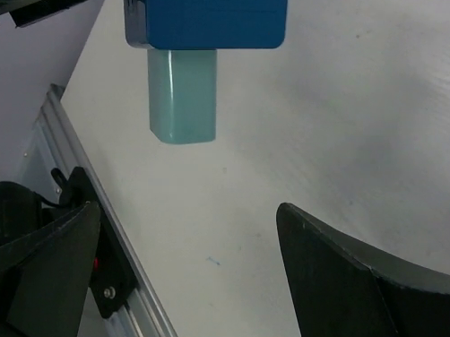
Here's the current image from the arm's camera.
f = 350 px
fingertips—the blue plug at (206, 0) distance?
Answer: The gap between the jaw tips and the blue plug at (206, 0) is about 8.3 centimetres.
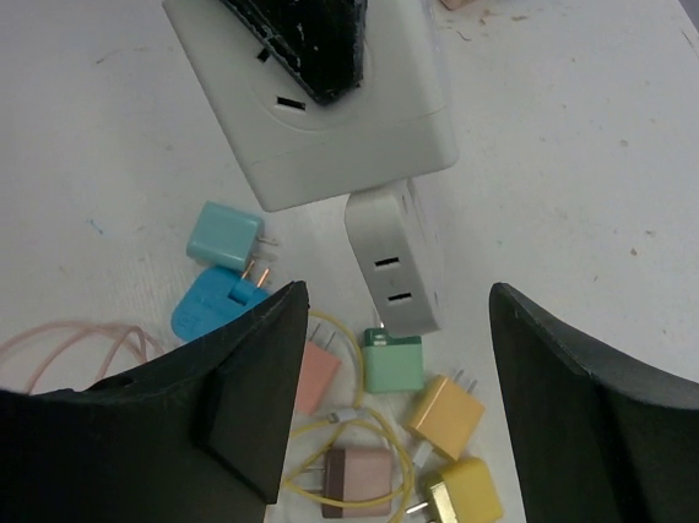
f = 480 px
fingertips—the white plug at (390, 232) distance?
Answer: The gap between the jaw tips and the white plug at (390, 232) is about 2.8 centimetres.
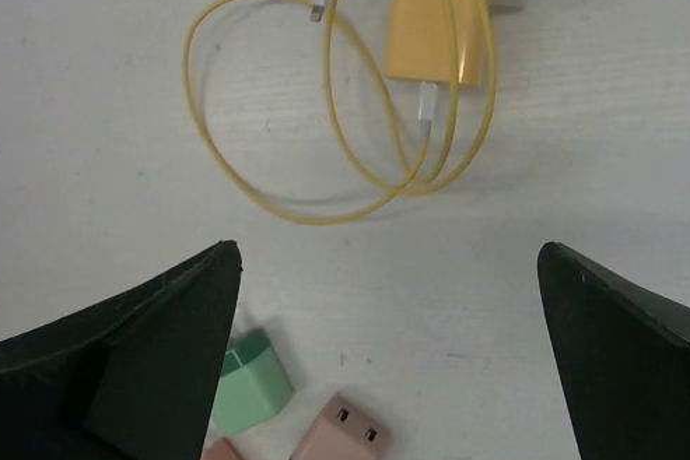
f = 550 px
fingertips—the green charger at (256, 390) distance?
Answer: The gap between the jaw tips and the green charger at (256, 390) is about 17.9 centimetres.
